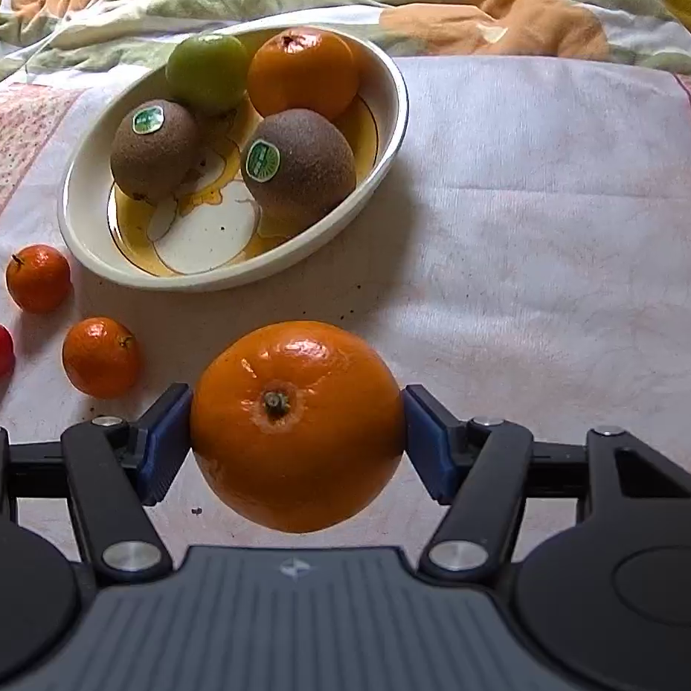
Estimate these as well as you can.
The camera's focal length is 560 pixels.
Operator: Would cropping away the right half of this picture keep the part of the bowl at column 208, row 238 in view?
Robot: yes
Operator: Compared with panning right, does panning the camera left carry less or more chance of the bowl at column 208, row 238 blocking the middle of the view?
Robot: more
